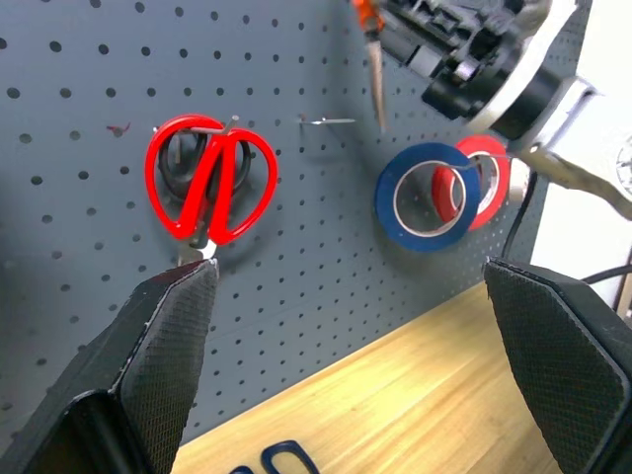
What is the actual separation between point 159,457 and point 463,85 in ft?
0.797

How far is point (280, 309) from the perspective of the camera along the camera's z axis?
404 millimetres

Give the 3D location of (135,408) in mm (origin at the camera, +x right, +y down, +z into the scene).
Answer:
(-29, 27, 62)

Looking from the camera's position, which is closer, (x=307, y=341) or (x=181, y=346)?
(x=181, y=346)

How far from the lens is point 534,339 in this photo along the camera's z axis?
80 mm

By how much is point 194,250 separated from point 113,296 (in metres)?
0.077

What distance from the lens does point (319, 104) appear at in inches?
13.53

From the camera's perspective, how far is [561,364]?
0.235 ft

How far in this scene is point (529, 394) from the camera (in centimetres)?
8.2

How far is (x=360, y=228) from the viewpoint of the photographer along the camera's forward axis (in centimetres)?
43.2

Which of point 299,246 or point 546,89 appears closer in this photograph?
point 546,89

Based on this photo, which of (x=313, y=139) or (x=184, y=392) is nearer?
(x=184, y=392)

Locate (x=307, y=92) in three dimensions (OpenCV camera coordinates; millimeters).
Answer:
(-6, -128, 333)

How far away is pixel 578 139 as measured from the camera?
0.225 metres

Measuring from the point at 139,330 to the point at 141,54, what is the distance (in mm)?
247

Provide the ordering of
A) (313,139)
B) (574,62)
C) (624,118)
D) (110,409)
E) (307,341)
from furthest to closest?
1. (574,62)
2. (307,341)
3. (313,139)
4. (624,118)
5. (110,409)

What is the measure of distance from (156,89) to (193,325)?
0.232 metres

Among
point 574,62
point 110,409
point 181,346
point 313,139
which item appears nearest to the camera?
point 110,409

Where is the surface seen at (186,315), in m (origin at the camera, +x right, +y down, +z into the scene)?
(-0.027, 0.016, 0.082)

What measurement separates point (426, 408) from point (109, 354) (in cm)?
40.1

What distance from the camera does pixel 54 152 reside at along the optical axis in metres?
0.242

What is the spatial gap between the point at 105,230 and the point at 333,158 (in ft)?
0.674

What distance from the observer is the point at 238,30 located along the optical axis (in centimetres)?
28.5
